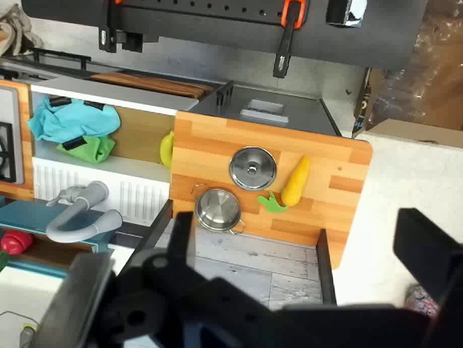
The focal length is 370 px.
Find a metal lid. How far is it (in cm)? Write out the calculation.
Pixel: (252, 165)
Endpoints: (229, 168), (276, 168)
Span in pixels = 276 - 229 = 47 px
Real span ≈ 9.6 cm
Depth = focal length · real span / span in pixels = 370 · 9.6 / 47 = 75.6 cm
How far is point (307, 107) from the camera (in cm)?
106.6
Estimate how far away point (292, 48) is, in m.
0.579
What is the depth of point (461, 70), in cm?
111.7
